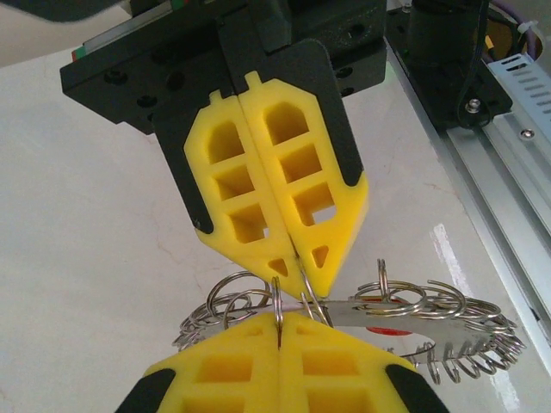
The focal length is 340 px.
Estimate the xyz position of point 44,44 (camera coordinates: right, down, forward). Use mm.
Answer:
(-414, -289, 599)

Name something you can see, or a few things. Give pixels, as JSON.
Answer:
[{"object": "flat grey metal band", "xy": [413, 311]}, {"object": "red tag", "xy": [392, 330]}]

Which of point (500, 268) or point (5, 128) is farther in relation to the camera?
point (5, 128)

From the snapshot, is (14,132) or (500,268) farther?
(14,132)

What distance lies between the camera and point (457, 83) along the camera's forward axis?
32.5 cm

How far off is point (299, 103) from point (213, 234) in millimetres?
43

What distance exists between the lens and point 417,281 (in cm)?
24.9

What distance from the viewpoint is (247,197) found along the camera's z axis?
0.094 metres

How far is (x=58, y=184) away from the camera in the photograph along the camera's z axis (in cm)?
38.3

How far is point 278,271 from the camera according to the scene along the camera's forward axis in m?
0.097

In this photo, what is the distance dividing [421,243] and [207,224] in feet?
0.703

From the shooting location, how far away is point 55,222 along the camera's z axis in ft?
1.160

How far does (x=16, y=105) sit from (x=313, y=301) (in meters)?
0.583

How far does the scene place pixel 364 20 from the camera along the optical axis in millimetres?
109

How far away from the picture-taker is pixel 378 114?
340 mm

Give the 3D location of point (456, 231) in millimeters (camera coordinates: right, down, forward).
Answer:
(141, 20, 262)

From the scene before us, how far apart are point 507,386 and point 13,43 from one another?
2.705 feet

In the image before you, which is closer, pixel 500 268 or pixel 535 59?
pixel 500 268
